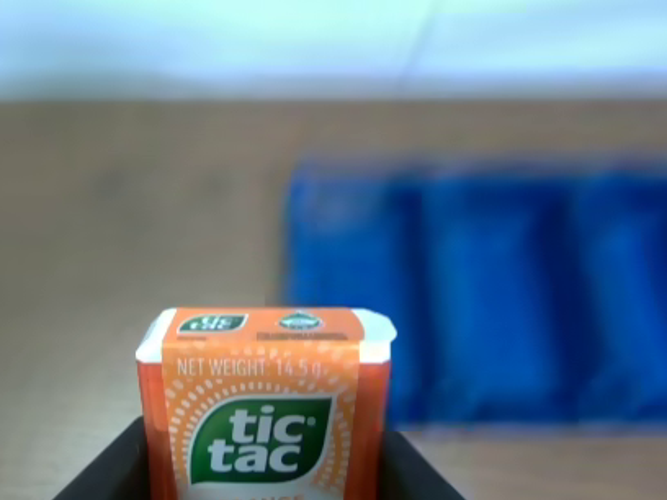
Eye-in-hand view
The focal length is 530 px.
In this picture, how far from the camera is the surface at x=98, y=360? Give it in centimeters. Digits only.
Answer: 35.9
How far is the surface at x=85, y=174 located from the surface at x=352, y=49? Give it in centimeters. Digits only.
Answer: 23.1
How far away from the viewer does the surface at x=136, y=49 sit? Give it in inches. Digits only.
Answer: 15.2
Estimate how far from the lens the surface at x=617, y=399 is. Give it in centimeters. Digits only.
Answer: 40.1
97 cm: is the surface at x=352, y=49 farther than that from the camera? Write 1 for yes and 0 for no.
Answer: 0
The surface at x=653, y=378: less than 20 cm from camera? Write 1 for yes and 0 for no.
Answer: 0
